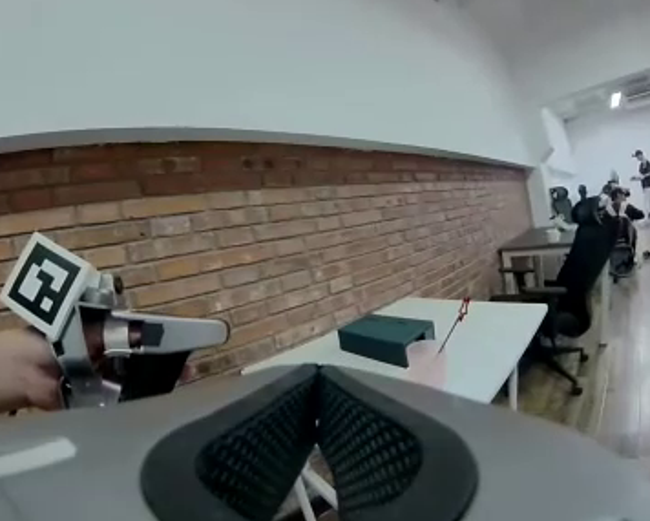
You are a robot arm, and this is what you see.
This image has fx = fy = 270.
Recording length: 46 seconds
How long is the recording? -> The recording is 46 seconds long.
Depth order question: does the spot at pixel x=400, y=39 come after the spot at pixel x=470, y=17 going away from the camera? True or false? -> false
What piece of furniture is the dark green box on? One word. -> Table
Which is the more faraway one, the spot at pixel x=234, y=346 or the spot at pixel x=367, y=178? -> the spot at pixel x=367, y=178
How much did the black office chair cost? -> I can't tell the chair's price from the photo.
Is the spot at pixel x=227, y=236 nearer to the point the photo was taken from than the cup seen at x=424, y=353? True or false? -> false
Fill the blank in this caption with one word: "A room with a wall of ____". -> Brick
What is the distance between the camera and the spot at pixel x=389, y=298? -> 46.4 in
